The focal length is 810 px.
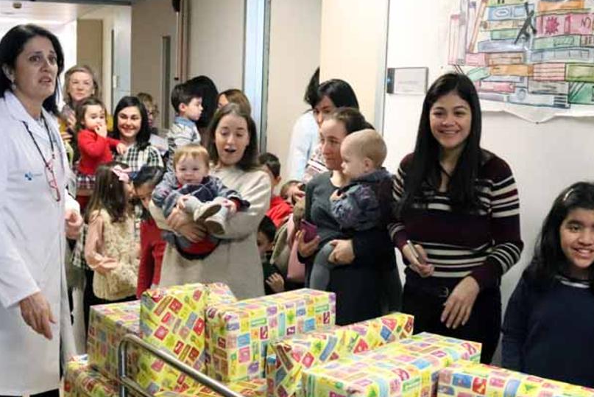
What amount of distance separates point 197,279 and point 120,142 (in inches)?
76.3

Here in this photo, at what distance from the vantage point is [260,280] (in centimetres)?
278

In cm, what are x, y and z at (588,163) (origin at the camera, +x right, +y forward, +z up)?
(95, 266, 11)

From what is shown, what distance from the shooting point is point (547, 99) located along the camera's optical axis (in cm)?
281

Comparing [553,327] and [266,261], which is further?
[266,261]

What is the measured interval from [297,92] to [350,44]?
127 centimetres

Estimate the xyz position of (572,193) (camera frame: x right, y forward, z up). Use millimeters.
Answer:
(782, 2317, 14)

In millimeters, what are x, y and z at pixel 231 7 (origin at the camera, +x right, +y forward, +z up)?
(-464, 5791, 1343)

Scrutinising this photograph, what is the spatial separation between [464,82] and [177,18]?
4.84 meters

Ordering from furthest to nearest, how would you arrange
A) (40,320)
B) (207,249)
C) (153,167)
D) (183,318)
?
(153,167) → (207,249) → (40,320) → (183,318)

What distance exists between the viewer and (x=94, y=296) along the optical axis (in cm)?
359

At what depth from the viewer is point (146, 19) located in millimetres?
7514

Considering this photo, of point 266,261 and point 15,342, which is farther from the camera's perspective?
point 266,261

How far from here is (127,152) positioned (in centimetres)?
424

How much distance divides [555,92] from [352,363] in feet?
5.75

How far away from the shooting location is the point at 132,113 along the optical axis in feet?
14.3

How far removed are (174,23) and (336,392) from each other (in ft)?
19.8

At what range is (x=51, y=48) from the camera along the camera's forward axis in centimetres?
233

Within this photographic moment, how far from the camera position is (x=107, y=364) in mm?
1838

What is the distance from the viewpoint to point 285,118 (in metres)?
5.56

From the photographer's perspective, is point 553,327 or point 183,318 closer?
point 183,318

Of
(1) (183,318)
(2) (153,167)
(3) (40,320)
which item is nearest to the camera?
(1) (183,318)

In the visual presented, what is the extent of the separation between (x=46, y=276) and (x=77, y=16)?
9.90m
